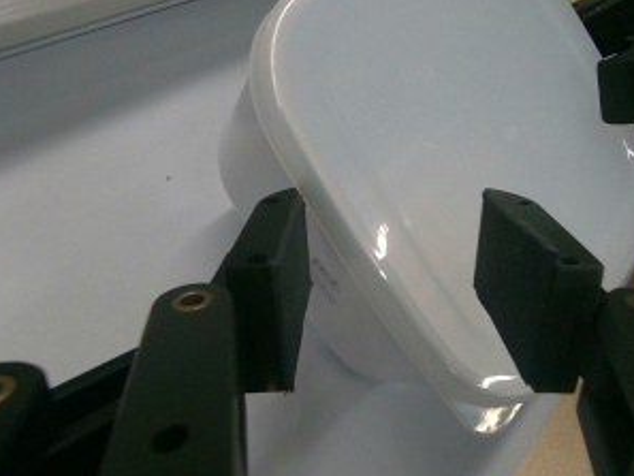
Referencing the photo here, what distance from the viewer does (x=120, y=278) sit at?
0.156 m

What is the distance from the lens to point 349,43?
0.415 ft

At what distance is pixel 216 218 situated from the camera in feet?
0.573

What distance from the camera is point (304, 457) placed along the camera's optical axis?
0.141 metres

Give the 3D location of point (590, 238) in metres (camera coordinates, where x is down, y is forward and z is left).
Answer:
(0.000, 0.153, -0.096)

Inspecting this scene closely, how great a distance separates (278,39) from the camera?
0.371 ft

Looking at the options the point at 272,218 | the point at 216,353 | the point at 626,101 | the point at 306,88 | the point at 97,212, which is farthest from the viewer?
the point at 97,212

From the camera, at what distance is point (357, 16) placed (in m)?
0.130

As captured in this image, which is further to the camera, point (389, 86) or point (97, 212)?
point (97, 212)

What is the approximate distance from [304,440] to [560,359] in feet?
0.298

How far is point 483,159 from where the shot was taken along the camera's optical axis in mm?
139

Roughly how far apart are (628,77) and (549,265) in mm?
96

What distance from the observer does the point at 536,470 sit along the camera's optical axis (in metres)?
0.152

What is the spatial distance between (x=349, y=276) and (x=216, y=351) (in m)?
0.050

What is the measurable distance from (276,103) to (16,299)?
0.102 metres

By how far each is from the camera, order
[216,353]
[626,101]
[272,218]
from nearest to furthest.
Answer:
[216,353] → [272,218] → [626,101]

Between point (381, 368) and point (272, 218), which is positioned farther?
point (381, 368)

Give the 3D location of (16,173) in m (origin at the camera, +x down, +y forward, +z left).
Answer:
(-0.022, 0.167, 0.101)

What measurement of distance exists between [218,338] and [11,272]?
11.4 centimetres

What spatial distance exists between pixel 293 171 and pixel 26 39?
0.467 feet

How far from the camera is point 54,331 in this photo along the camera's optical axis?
5.68 inches

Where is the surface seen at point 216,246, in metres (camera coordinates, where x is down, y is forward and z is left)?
(0.003, 0.169, 0.035)

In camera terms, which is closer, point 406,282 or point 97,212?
point 406,282
